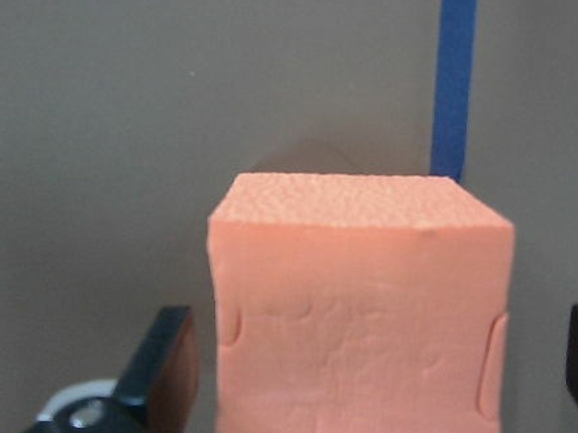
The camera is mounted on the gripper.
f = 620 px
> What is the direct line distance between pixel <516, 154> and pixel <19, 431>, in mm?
165 mm
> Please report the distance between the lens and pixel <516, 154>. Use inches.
6.7 in
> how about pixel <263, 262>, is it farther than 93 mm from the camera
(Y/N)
Y
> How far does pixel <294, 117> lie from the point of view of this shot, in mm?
170 mm
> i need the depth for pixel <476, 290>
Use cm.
11.6 cm
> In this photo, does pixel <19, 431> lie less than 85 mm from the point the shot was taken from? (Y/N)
N
